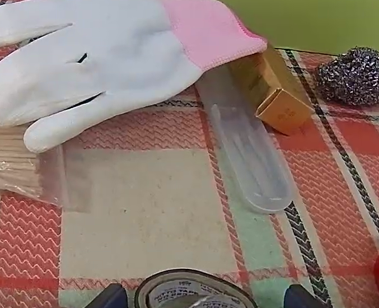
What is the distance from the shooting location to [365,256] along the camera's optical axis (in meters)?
0.19

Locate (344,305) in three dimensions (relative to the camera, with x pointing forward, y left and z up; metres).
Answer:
(0.168, -0.069, -0.067)

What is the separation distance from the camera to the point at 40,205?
193 millimetres

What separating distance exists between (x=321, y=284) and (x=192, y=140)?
0.11 m

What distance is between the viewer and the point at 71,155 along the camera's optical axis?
0.710 feet

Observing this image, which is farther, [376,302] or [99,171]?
[99,171]

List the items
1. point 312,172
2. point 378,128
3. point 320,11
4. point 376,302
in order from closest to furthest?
point 376,302
point 312,172
point 378,128
point 320,11

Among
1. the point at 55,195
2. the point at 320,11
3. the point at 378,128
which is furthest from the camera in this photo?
the point at 320,11

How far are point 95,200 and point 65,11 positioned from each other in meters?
0.10

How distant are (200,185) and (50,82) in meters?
0.09

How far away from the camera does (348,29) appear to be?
322 mm

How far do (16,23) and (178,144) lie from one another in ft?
0.37

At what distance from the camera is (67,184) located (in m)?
0.20

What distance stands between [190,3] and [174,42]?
0.04 m

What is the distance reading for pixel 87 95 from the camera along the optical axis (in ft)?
0.65

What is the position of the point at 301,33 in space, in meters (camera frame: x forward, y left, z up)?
(0.322, -0.090, 0.100)

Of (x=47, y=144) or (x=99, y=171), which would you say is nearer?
(x=47, y=144)

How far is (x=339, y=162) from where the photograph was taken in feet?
0.79

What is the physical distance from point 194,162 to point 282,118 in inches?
2.36

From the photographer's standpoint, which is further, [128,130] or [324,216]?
[128,130]

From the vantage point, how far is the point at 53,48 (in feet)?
0.66

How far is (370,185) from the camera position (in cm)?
23.0

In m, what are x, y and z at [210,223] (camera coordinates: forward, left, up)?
(0.195, -0.010, -0.033)
